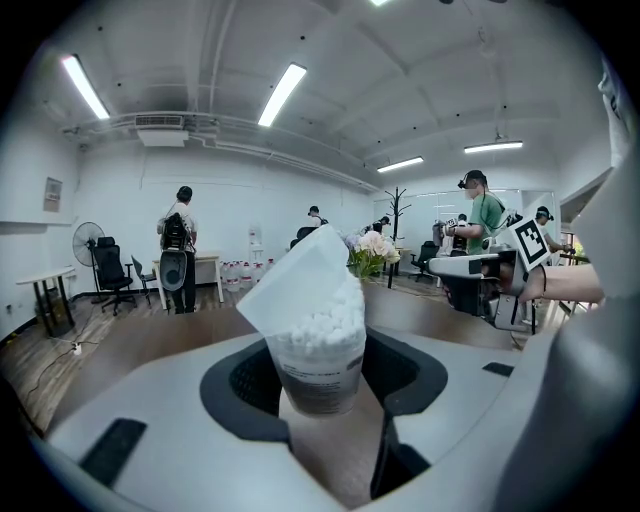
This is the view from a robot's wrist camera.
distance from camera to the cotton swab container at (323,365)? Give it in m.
Approximately 0.08 meters.

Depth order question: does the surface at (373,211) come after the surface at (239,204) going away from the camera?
Yes

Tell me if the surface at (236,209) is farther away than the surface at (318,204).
No

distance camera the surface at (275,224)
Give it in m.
3.22 meters from the camera.

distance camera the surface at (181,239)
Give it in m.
Roughly 1.29 meters.

